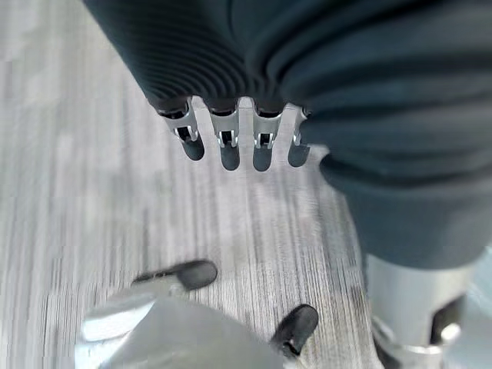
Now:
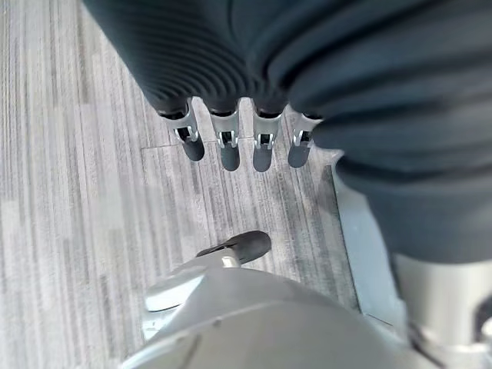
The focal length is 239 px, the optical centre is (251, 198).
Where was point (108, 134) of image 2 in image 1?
hidden
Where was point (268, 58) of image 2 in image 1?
on the gripper
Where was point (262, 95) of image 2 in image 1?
on the gripper
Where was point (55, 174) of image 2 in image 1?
[110, 116]
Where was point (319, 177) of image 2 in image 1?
hidden
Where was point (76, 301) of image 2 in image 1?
[121, 227]
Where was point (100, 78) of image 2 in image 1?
hidden
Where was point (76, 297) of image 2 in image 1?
[121, 223]
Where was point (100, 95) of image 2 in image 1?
hidden
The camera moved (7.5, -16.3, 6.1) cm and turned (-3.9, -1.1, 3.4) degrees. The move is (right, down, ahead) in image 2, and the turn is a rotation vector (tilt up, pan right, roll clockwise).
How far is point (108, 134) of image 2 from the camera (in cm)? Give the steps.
Same point in image 1: hidden, so can't triangulate
Depth by eye ≈ 53.1 cm
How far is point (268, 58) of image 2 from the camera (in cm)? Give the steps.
Same point in image 1: it moves with the camera, so can't triangulate
Depth by eye ≈ 6.3 cm
